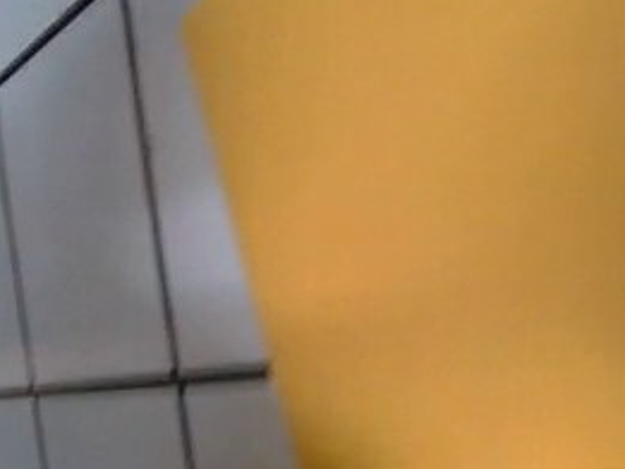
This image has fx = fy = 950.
| farther from camera (the spot at pixel (403, 388) vs the spot at pixel (113, 173)) | the spot at pixel (113, 173) |
| farther from camera (the spot at pixel (56, 92) vs the spot at pixel (554, 197)) | the spot at pixel (56, 92) |
| lens-to-spot at pixel (494, 372) distance | 6 inches |
